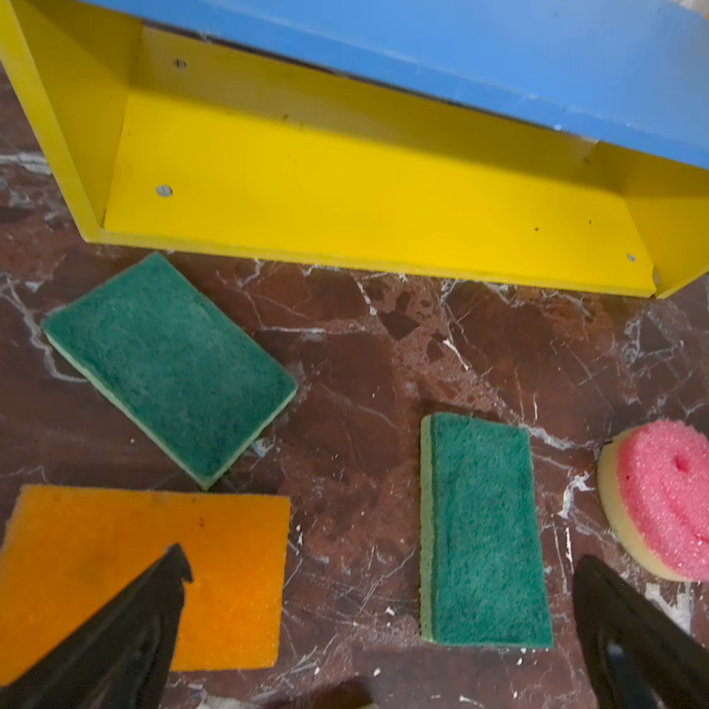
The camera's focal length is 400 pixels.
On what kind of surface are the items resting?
The items are resting on a dark reddish-brown surface with white, marble-like veining.
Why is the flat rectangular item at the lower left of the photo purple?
The flat rectangular item at the lower left is not purple; it is orange.
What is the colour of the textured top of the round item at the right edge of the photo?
Bright pink
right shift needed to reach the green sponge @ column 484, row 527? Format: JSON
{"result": true}
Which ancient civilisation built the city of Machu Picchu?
Machu Picchu was built by the Inca civilisation in the fifteenth century.
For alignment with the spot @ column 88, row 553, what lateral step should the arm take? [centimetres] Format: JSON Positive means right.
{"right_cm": -12.3}
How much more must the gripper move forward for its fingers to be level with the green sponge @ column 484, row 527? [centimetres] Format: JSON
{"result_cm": 10.2}
